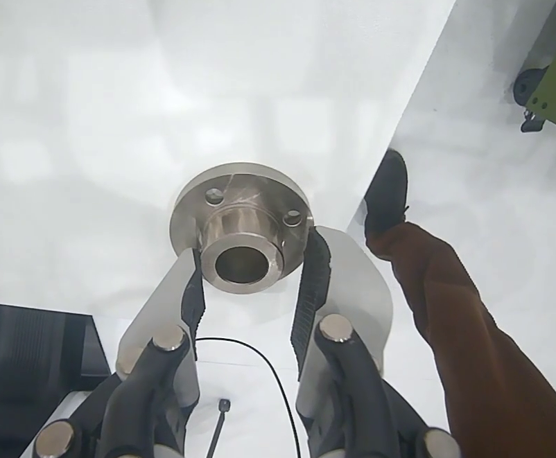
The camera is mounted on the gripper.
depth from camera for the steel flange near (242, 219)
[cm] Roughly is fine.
12
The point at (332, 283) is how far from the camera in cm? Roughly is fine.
10
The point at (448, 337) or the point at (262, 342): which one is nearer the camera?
point at (448, 337)
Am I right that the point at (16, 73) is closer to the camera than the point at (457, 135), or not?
yes
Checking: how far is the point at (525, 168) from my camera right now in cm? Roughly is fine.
86
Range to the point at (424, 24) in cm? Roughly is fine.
10
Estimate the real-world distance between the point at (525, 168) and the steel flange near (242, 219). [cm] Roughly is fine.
100
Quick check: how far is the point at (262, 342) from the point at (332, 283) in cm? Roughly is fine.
114
